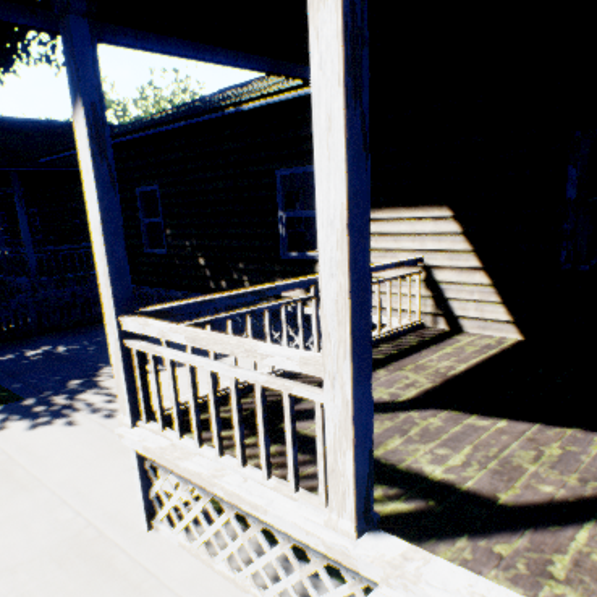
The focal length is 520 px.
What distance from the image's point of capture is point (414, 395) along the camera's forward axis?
16.9 ft

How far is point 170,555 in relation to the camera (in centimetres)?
432

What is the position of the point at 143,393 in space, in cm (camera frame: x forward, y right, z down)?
(443, -135, 85)

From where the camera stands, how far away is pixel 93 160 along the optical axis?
4.16m

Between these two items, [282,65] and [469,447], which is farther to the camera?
[282,65]

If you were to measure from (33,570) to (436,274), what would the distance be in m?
6.23

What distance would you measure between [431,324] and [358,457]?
18.1ft

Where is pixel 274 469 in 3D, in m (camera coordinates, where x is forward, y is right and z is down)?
(3.78, -0.18, 1.31)

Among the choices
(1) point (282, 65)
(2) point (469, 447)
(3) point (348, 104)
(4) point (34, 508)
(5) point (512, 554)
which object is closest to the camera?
(3) point (348, 104)

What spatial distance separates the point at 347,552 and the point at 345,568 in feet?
1.41

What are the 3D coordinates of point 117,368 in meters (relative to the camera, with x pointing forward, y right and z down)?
(4.50, -1.59, 0.63)

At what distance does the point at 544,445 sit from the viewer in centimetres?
395

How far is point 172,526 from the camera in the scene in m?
4.75

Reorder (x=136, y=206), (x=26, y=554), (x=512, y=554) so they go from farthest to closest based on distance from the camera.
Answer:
1. (x=136, y=206)
2. (x=26, y=554)
3. (x=512, y=554)

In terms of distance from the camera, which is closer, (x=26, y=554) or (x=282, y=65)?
(x=26, y=554)

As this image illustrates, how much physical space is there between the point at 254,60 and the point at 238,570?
16.9 feet

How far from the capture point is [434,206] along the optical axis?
25.2ft

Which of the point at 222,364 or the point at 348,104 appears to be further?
the point at 222,364

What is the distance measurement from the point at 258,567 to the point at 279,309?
275 inches

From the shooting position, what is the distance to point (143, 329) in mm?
4163

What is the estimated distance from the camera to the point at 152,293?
13.7 m

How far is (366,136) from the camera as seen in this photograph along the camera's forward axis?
256cm

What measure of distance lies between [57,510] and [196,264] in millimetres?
7461
